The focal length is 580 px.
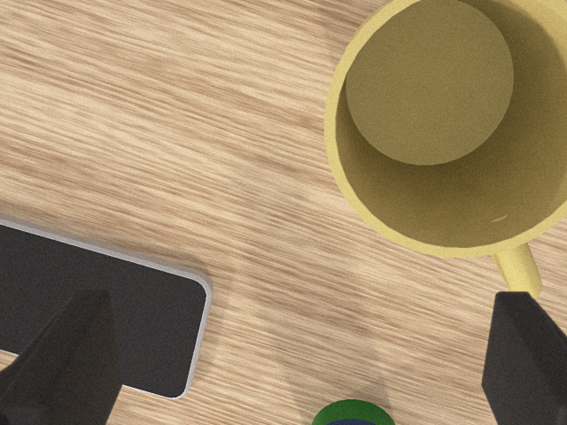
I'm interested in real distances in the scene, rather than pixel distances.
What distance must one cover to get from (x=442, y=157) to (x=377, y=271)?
0.201 feet

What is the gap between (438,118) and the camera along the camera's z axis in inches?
9.31

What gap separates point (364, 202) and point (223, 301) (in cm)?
14.1

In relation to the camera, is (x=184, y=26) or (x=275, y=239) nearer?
(x=184, y=26)

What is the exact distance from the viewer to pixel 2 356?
31.1cm

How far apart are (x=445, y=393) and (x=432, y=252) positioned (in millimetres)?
152

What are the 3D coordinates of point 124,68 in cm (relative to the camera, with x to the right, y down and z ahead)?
(-6.8, -6.2, 25.1)

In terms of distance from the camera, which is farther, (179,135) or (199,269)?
(199,269)

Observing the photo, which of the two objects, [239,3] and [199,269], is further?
[199,269]

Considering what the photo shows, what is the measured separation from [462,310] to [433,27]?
129mm

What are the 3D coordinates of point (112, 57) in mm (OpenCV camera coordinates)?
(-73, -66, 251)

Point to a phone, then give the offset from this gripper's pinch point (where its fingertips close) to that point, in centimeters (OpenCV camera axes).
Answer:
(39,271), offset (-12.0, 0.6, 17.9)

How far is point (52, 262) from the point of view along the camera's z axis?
0.913ft

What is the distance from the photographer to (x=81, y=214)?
0.909 feet

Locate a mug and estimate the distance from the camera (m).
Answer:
(470, 125), 0.236 m

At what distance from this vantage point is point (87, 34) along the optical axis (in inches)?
9.79

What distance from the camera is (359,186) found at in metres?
0.17

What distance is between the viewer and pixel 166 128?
0.845 ft

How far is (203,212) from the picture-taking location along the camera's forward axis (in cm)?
26.9
